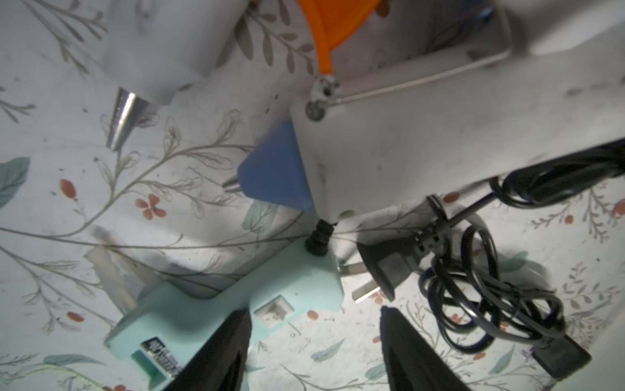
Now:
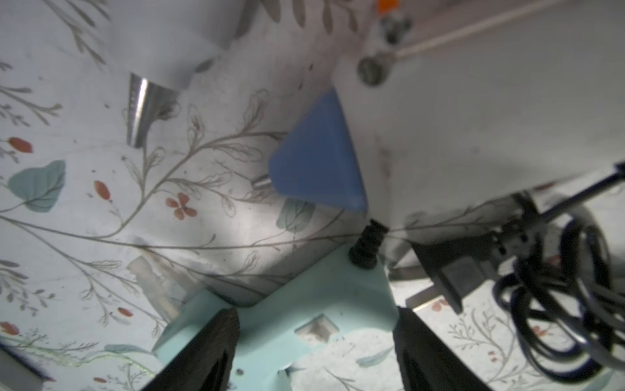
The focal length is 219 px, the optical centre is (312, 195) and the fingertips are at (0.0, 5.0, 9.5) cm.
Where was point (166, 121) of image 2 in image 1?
[144, 129]
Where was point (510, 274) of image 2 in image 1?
[429, 268]
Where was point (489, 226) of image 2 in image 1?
[414, 230]
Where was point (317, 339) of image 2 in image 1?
[274, 318]
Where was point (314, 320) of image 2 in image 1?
[271, 301]
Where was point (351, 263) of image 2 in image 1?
[306, 251]
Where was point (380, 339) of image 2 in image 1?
[333, 333]
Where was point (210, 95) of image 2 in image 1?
[188, 110]
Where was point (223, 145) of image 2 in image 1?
[197, 154]
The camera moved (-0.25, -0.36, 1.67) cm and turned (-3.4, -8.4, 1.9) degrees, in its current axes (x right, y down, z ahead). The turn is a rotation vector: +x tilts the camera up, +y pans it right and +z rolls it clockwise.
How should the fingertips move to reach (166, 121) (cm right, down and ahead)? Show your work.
Same point in image 1: (144, 129)
Lens distortion: small
Without the rotation = (144, 129) rotated by (3.4, 8.4, -1.9) degrees = (186, 126)
Shift in x = 186 − 166 = 20 px
Pixels from centre = 186 − 312 = -126 px
Depth = (focal length × move right − pixels from centre × move ahead) ÷ shift = (219 × (-0.25) − (-126) × 1.67) ÷ 20 = (-54.75 − (-210.42)) ÷ 20 = 155.67 ÷ 20 = 7.8 cm
Right of the camera ≈ -5.2 cm
Down from the camera ≈ -2.4 cm
From the fingertips = (right, down, depth) − fingertips = (-5.2, -2.4, 7.8) − (0.0, 5.0, 9.5) = (-5.2, -7.4, -1.7) cm
Between the fingers? no
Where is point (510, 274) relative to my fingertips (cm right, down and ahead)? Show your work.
Same point in image 1: (429, 268)
Lens distortion: small
Without the rotation = (429, 268) rotated by (3.4, 8.4, -1.9) degrees = (474, 255)
Shift in x = 474 − 510 = -36 px
Pixels from centre = 474 − 312 = 162 px
Depth = (focal length × move right − pixels from centre × move ahead) ÷ shift = (219 × (-0.25) − 162 × 1.67) ÷ (-36) = (-54.75 − 270.54) ÷ (-36) = -325.29 ÷ (-36) = 9.0 cm
Right of the camera ≈ 8.1 cm
Down from the camera ≈ 3.1 cm
From the fingertips = (right, down, depth) − fingertips = (8.1, 3.1, 9.0) − (0.0, 5.0, 9.5) = (8.1, -1.9, -0.5) cm
Between the fingers? no
